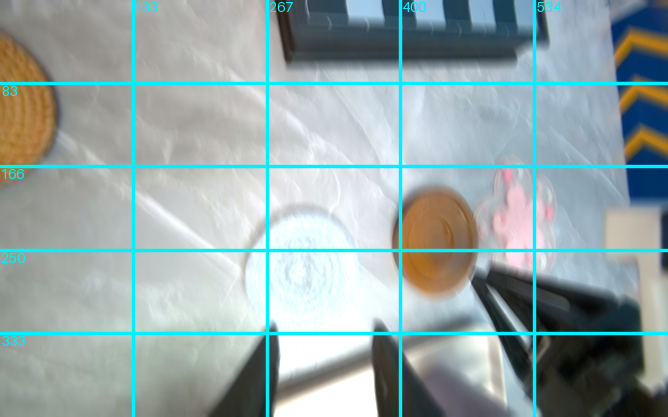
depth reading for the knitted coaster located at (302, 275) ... 21.1 centimeters
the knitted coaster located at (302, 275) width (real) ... 10.5 centimeters
